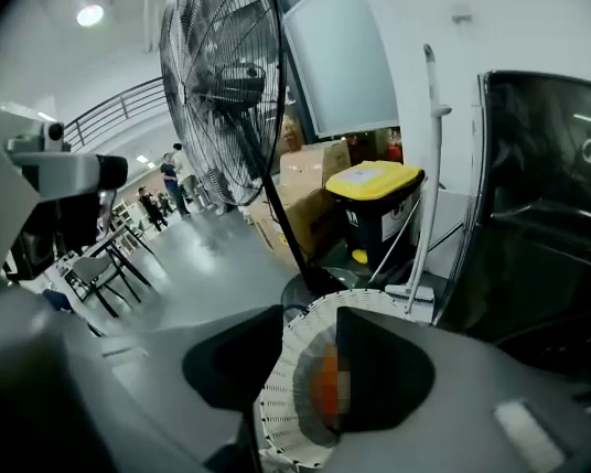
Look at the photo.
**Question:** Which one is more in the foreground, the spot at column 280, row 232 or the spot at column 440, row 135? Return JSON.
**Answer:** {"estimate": "spot at column 440, row 135"}

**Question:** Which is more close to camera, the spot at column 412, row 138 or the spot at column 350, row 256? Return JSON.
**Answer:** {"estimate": "spot at column 412, row 138"}

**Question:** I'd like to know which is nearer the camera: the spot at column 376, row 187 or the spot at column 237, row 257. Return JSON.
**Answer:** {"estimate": "spot at column 376, row 187"}

